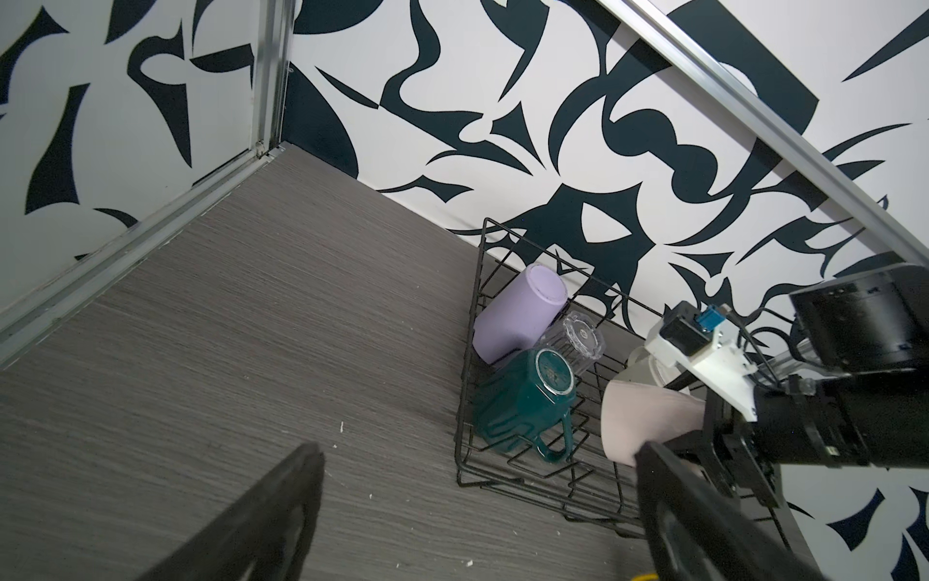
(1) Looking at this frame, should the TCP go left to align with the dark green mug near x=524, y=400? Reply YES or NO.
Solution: NO
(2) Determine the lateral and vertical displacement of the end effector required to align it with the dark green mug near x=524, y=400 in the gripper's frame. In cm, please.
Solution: It's 5.0 cm to the right and 15.6 cm down in the gripper's frame.
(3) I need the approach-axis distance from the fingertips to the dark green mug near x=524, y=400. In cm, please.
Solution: Close to 17.3 cm.
